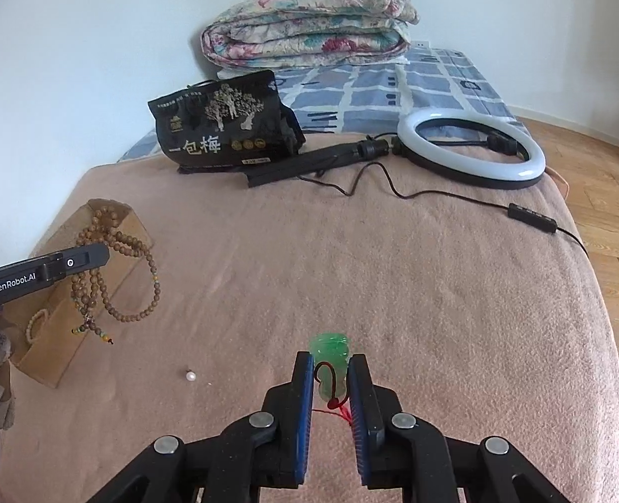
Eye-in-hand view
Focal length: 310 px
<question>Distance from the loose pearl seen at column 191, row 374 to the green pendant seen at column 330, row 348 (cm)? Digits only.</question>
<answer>18.5</answer>
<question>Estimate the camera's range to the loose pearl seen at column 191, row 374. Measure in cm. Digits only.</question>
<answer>24.6</answer>
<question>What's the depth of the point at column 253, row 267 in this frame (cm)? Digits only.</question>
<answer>32.9</answer>
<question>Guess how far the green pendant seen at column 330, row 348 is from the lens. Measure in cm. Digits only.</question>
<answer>12.0</answer>
